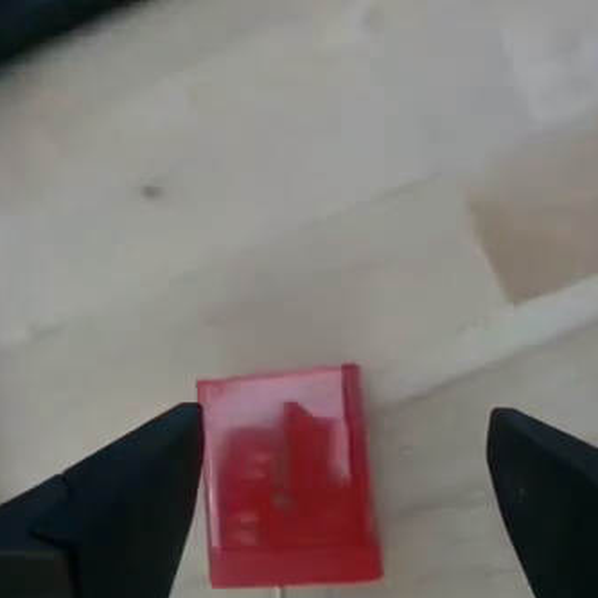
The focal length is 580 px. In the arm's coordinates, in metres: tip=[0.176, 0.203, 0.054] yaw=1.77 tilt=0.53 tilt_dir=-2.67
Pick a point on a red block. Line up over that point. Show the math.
Red block: pixel (293, 537)
Spot straight below the gripper: (355, 428)
Error right in the picture ≈ -0.017 m
Error up in the picture ≈ -0.028 m
Picture right, in the arm's axes = (cos(yaw), sin(yaw)) = (cos(1.77), sin(1.77)) = (-0.198, 0.980)
Picture up, in the arm's axes = (-sin(yaw), cos(yaw)) = (-0.980, -0.198)
Move = error right × picture right + error up × picture up = -0.017 × (-0.198, 0.980) + (-0.028) × (-0.980, -0.198) = (0.031, -0.011) m
New position = tip + move = (0.176, 0.203) + (0.031, -0.011) = (0.207, 0.192) m
Length of the move = √(0.031² + (-0.011)²) = 0.033 m
Already lined up (within 0.02 m)? 0.033 ≥ 0.02, so no
